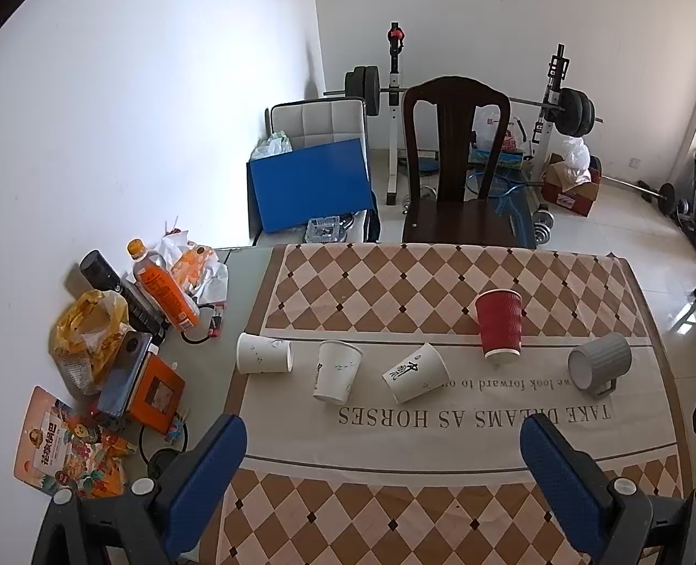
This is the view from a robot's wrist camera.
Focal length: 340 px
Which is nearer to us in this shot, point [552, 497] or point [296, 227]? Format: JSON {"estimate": "point [552, 497]"}
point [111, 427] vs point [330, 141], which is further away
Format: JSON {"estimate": "point [330, 141]"}
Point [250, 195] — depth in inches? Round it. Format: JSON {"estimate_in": 49}
